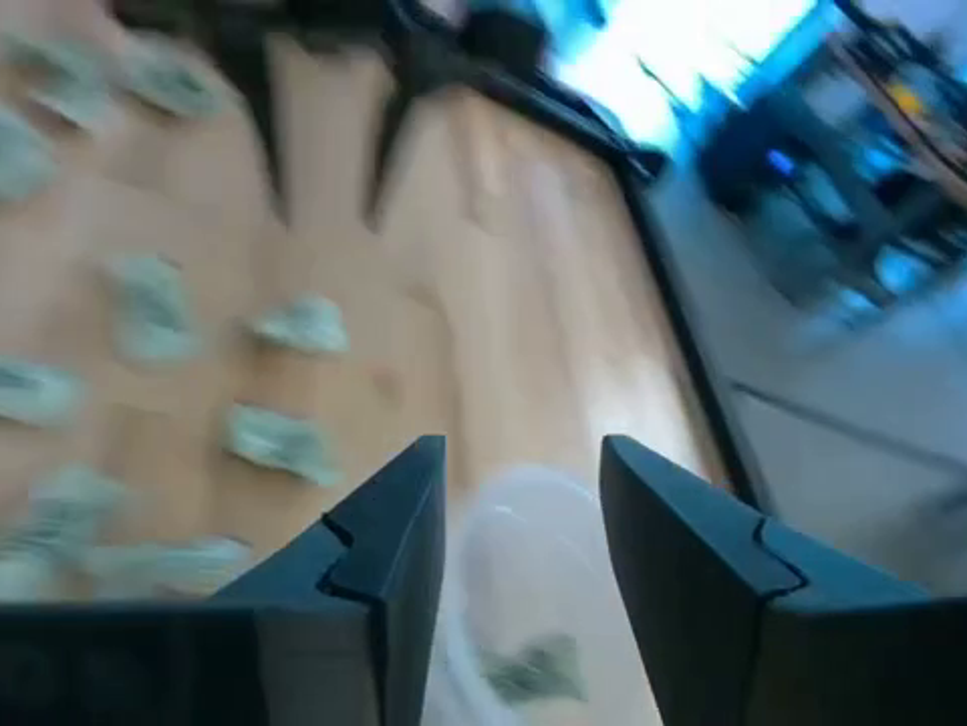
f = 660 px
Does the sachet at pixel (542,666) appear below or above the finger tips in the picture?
In the picture, the sachet at pixel (542,666) is below the finger tips.
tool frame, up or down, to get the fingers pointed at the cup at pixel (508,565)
For pointing at the cup at pixel (508,565), the required vertical shift in the gripper's own frame is down.
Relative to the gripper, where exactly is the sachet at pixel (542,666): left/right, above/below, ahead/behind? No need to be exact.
The move is 2 centimetres to the right, 16 centimetres down and 11 centimetres forward.
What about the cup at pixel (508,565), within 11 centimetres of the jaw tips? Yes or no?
No
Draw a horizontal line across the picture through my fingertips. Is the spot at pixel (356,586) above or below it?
The spot at pixel (356,586) appears below the fingertips in the picture.
